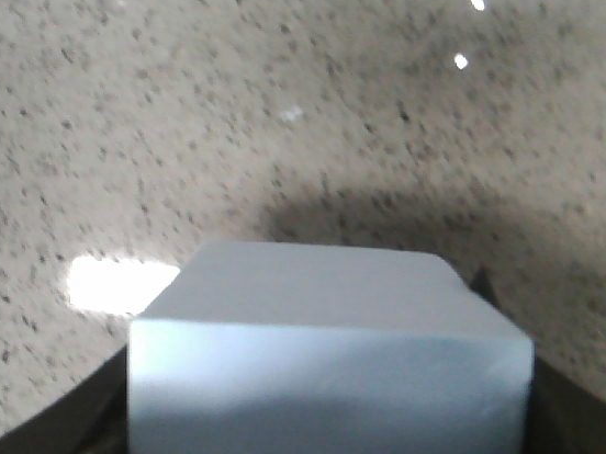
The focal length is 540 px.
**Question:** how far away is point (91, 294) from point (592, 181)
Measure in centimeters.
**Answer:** roughly 16 cm

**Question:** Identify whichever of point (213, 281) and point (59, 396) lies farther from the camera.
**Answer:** point (59, 396)

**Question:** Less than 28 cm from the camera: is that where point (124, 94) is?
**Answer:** yes

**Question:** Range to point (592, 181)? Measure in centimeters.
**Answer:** roughly 16 cm

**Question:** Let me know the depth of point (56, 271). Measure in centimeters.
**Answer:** roughly 17 cm

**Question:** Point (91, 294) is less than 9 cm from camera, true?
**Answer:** no

